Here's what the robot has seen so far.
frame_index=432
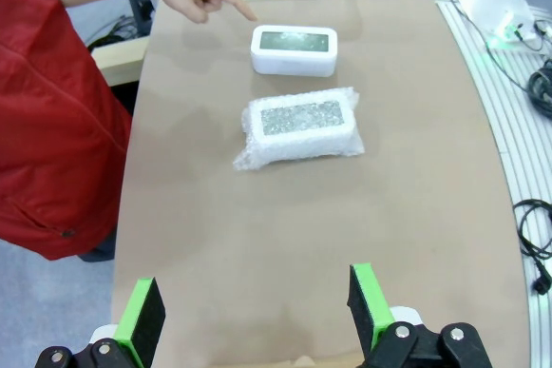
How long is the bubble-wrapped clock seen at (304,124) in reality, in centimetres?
14.8
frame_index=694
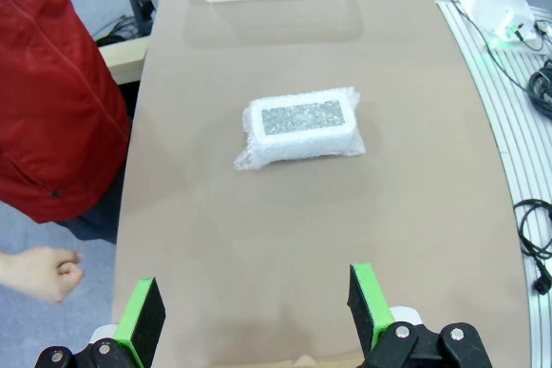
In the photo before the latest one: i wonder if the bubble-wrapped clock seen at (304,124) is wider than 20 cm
No
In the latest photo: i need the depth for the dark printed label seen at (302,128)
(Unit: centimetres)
44.6
